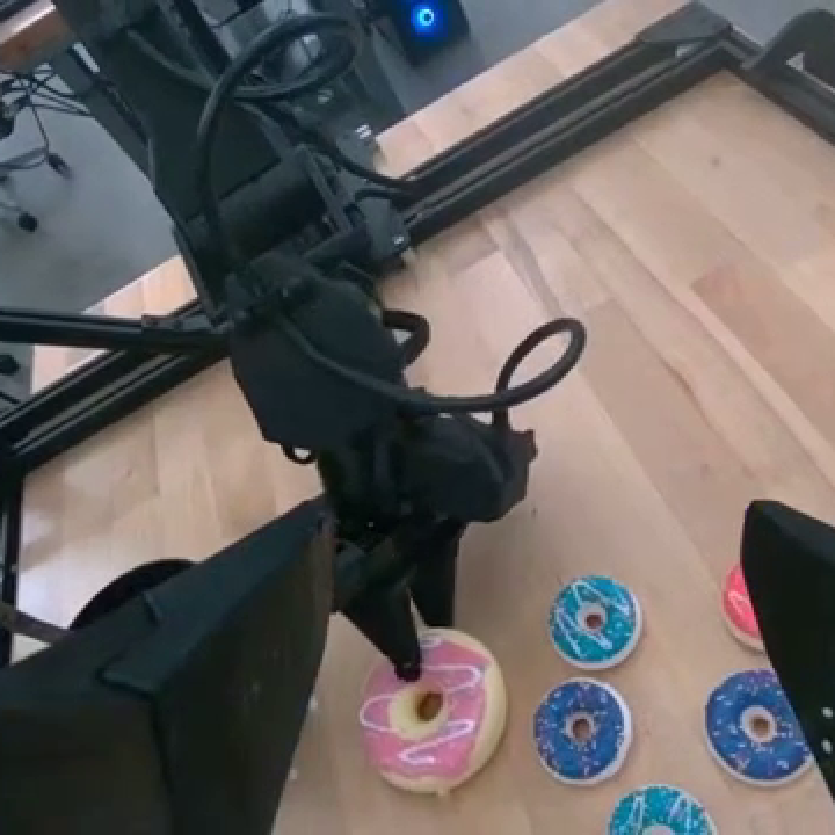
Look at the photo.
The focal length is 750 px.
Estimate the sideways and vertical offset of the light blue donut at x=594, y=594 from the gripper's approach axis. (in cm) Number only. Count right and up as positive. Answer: (5.0, -17.5)
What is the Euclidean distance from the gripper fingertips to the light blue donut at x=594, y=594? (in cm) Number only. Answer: 30.8
